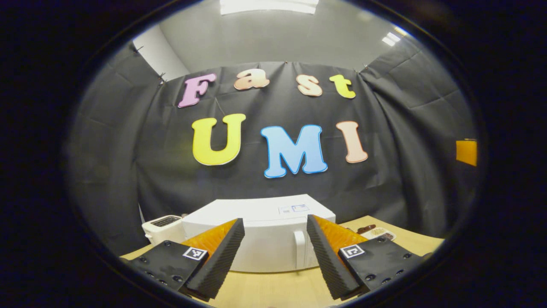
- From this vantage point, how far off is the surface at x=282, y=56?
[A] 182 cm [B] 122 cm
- A
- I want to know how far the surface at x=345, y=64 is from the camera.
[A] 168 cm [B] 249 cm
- A
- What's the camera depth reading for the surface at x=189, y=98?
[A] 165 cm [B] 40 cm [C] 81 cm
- C
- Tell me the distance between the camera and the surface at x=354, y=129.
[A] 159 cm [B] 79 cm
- B
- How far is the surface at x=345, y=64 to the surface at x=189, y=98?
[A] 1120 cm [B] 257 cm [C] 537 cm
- B
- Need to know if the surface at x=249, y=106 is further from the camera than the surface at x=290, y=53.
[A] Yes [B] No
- B
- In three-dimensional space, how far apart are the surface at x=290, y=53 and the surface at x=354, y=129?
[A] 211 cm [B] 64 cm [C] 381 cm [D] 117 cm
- A
